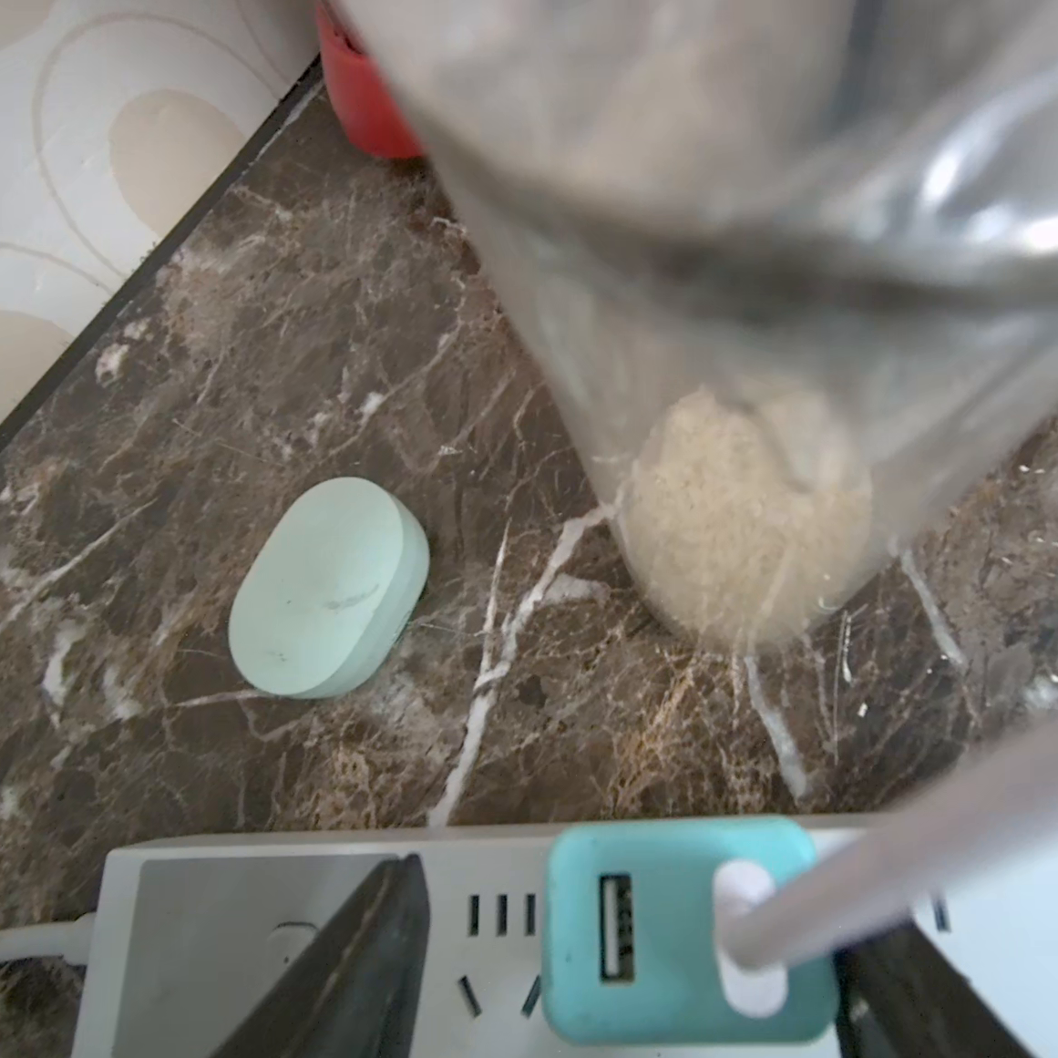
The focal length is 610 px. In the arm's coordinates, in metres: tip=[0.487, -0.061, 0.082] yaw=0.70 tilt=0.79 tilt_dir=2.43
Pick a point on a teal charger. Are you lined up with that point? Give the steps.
Teal charger: at (683, 928)
Going straight down, the gripper lands at: (619, 887)
Offset right in the image ≈ 0.010 m
Offset up in the image ≈ -0.003 m
Image right, in the arm's axes = (cos(yaw), sin(yaw)) = (cos(0.70), sin(0.70)) = (0.765, 0.644)
Image up, in the arm's axes = (-sin(yaw), cos(yaw)) = (-0.644, 0.765)
Move = offset right * image right + offset up * image up = 0.010 * (0.765, 0.644) + (-0.003) * (-0.644, 0.765) = (0.010, 0.004) m
New position = tip + move = (0.487, -0.061) + (0.010, 0.004) = (0.497, -0.057) m
Length of the move = sqrt(0.010^2 + 0.004^2) = 0.011 m
Lined up (within 0.02 m)? 0.011 < 0.02, so yes
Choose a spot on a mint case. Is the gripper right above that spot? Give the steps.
Mint case: at (328, 586)
Going straight down, the gripper lands at: (619, 887)
Offset right in the image ≈ -0.087 m
Offset up in the image ≈ 0.059 m
Image right, in the arm's axes = (cos(yaw), sin(yaw)) = (cos(0.70), sin(0.70)) = (0.765, 0.644)
Image up, in the arm's axes = (-sin(yaw), cos(yaw)) = (-0.644, 0.765)
Move = offset right * image right + offset up * image up = -0.087 * (0.765, 0.644) + 0.059 * (-0.644, 0.765) = (-0.105, -0.011) m
New position = tip + move = (0.487, -0.061) + (-0.105, -0.011) = (0.382, -0.072) m
Length of the move = sqrt((-0.105)^2 + (-0.011)^2) = 0.106 m
Lined up (within 0.02 m)? 0.106 >= 0.02, so no
